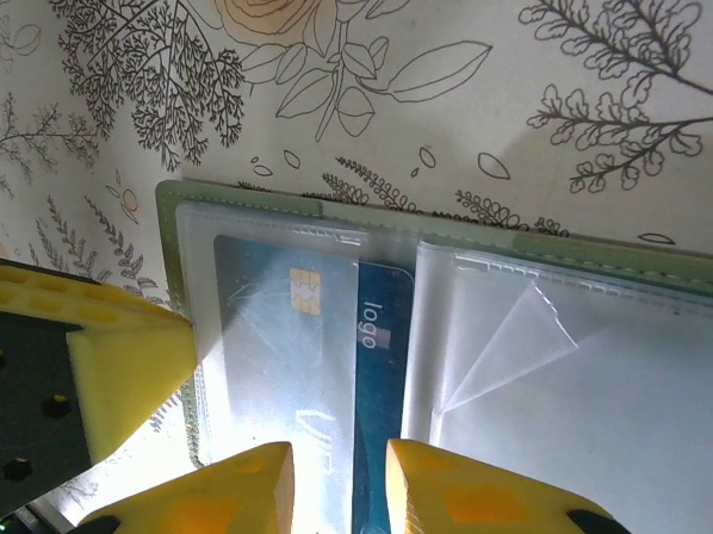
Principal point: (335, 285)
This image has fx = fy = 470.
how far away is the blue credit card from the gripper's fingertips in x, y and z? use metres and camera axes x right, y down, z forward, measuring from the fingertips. (0.009, -0.010, 0.017)
